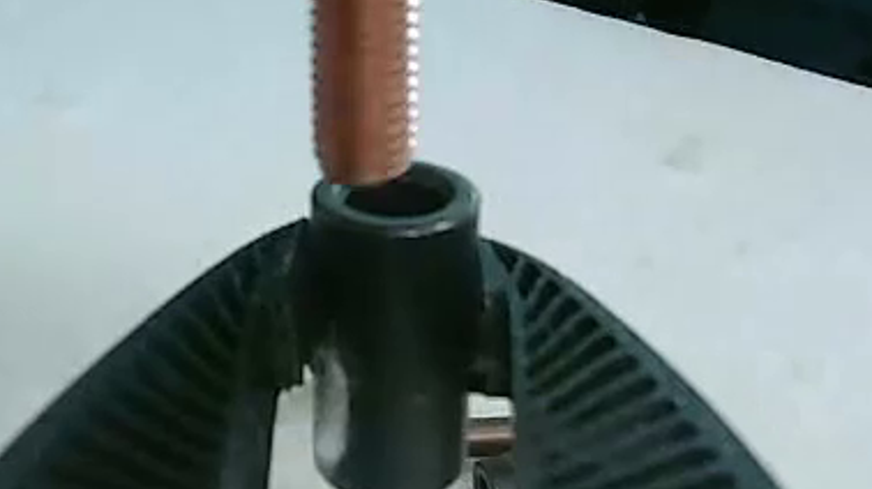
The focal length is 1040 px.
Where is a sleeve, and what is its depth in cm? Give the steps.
Pixel: (395, 370)
Opposite edges: (293, 318), (480, 345)
Apparent size = √((480 − 293)² + (345 − 318)²) = 189 px
Actual size ≈ 2.2 cm
Depth = focal length × actual size ÷ apparent size = 1040 × 2.2 ÷ 189 = 12.1 cm
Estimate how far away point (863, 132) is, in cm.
40.8
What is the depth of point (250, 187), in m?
0.360
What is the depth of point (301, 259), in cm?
12.0
